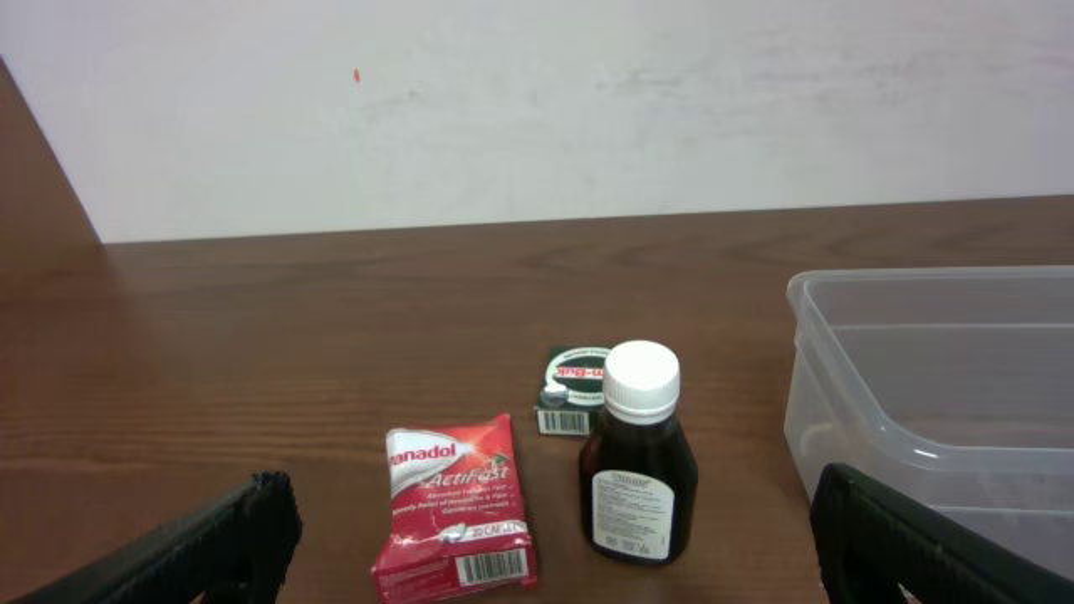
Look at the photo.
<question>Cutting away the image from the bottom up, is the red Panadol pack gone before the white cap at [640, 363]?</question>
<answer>yes</answer>
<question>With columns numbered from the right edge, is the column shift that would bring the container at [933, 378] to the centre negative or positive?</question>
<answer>positive</answer>
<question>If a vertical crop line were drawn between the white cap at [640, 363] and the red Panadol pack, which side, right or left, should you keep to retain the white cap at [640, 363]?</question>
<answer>right</answer>
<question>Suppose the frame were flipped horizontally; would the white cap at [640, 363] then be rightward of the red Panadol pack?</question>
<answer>no</answer>
